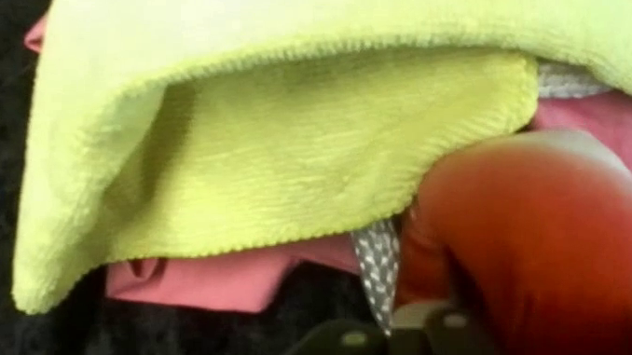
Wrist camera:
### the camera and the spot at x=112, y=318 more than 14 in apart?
no

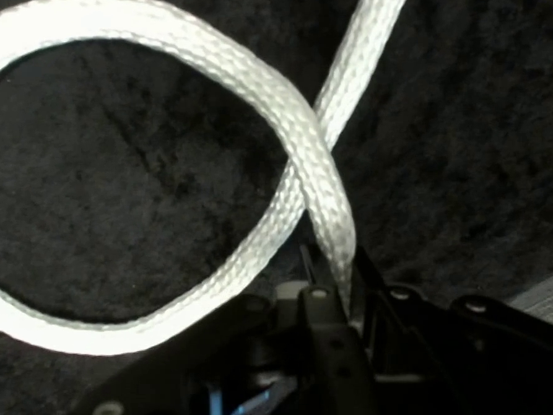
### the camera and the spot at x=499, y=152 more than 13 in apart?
no

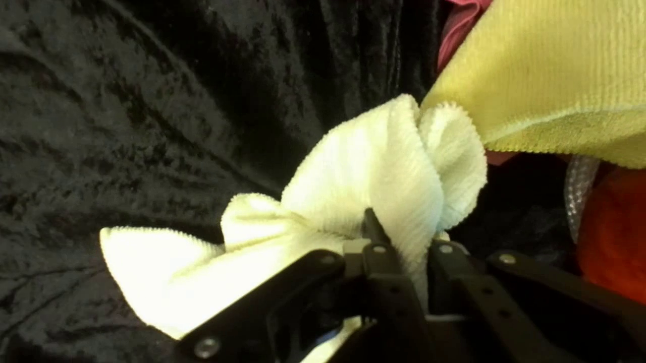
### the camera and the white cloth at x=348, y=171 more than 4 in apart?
yes

